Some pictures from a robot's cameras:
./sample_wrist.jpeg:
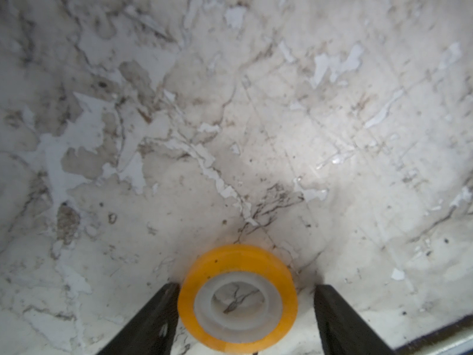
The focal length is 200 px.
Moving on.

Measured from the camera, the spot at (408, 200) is 8 cm away.
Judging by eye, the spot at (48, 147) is 8 cm from the camera.
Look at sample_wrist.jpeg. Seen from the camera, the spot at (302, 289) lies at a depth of 9 cm.
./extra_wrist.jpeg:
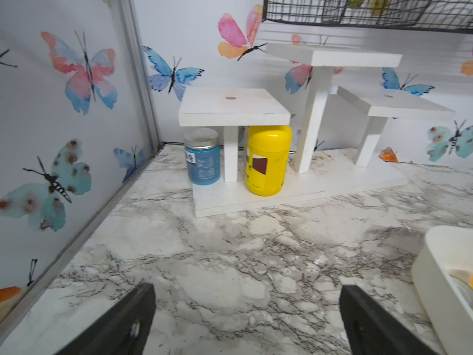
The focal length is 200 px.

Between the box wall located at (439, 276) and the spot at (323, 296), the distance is 12 cm.
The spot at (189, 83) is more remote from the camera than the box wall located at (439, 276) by 29 cm.
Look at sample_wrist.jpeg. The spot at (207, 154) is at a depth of 8 cm.
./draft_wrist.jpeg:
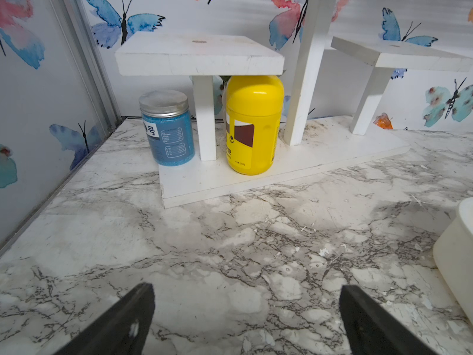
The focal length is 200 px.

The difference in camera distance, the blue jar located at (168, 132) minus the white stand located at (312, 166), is -5 cm.
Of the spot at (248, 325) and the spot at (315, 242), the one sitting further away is the spot at (315, 242).
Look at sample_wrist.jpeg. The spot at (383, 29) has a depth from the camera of 6 cm.
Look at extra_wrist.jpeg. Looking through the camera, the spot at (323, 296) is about 24 cm away.
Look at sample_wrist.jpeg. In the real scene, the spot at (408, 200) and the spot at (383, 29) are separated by 6 cm, point to point.
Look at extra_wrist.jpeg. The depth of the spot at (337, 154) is 48 cm.
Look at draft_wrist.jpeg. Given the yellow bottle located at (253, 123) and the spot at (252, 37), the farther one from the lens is the spot at (252, 37).
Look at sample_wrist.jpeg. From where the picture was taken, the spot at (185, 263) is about 9 cm away.
